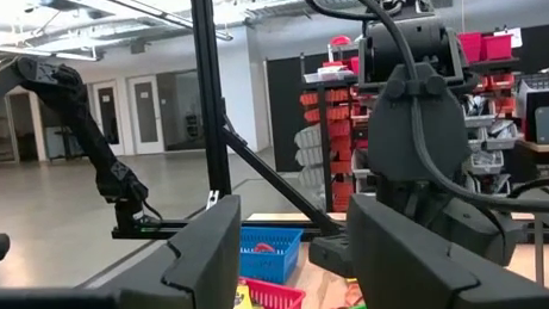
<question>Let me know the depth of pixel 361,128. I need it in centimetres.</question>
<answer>249 cm</answer>
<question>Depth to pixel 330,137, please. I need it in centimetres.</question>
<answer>280 cm</answer>
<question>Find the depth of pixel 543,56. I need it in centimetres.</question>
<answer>390 cm</answer>
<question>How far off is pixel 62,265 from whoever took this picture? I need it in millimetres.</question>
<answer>2791 mm</answer>
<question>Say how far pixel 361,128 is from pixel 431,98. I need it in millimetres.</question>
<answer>2298 mm</answer>
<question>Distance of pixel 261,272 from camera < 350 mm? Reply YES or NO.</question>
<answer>NO</answer>
